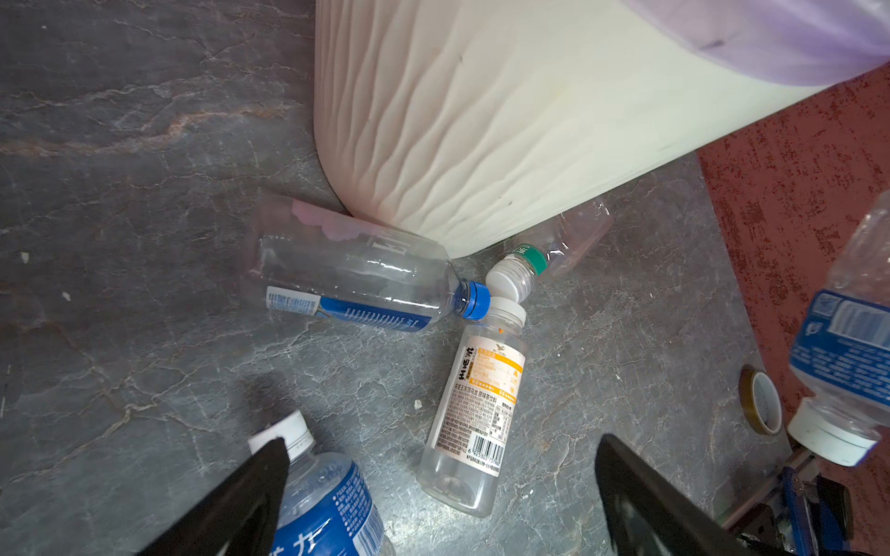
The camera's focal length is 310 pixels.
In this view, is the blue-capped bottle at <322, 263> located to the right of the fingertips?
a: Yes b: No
b
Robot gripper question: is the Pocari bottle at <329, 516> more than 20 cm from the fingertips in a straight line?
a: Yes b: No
b
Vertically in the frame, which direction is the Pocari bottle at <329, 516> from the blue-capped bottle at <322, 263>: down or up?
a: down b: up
a
